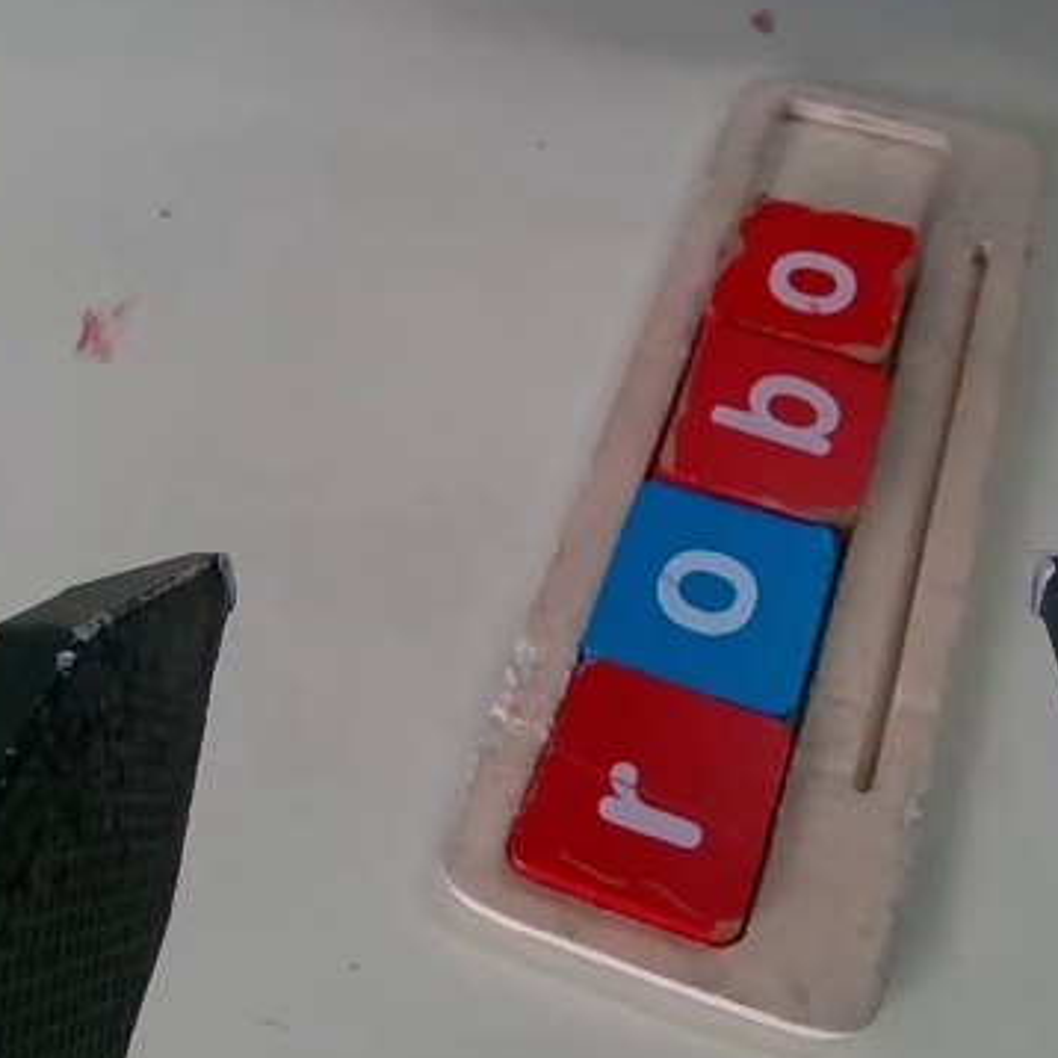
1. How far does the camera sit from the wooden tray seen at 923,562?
7.0 inches
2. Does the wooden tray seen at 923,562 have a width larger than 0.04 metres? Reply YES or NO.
YES
